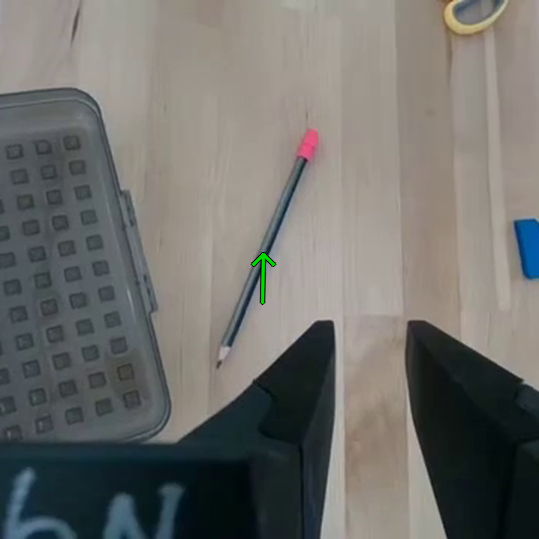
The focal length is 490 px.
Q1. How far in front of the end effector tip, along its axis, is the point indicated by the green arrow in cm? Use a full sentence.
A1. Measured along the approach axis, the fingertips are short of the point indicated by the green arrow by 22.5 cm.

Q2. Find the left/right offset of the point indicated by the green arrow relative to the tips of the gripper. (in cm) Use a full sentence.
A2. Laterally, the point indicated by the green arrow lies away from the gripper tips by 4.7 cm left.

